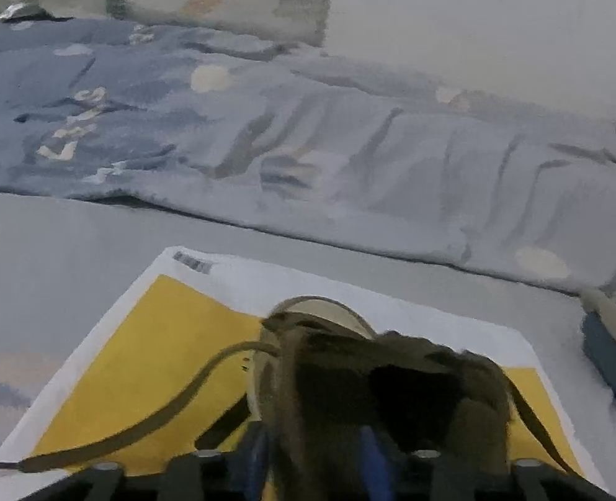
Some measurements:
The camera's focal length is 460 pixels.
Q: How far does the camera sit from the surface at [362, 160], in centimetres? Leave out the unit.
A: 77.6
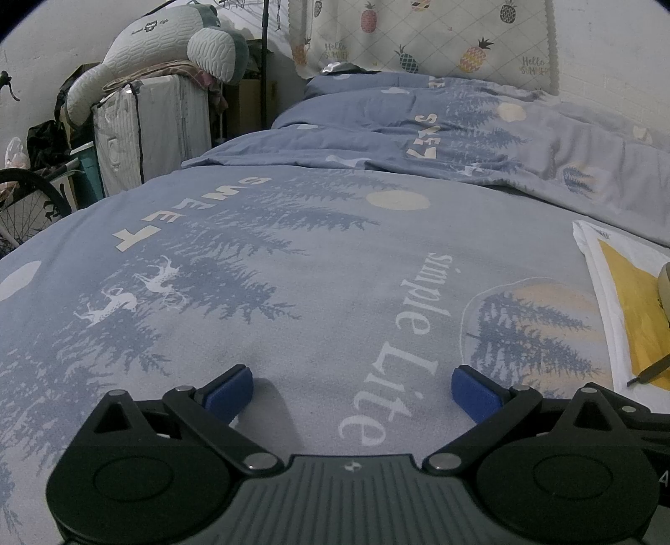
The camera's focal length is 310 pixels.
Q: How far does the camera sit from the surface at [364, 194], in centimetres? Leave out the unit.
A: 39.4
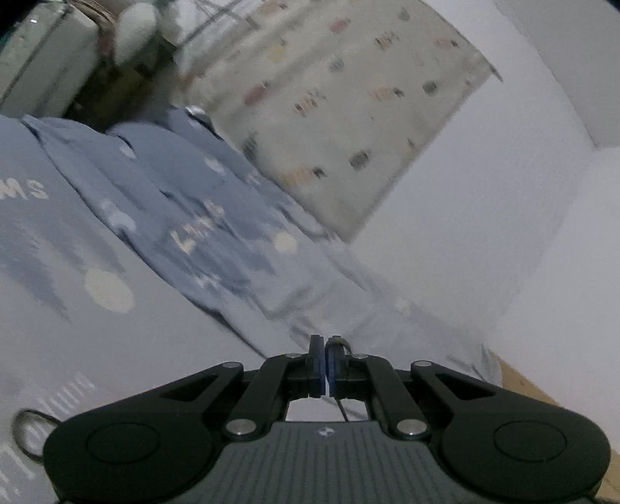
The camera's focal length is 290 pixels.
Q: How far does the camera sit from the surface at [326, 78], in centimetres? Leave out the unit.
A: 113.4
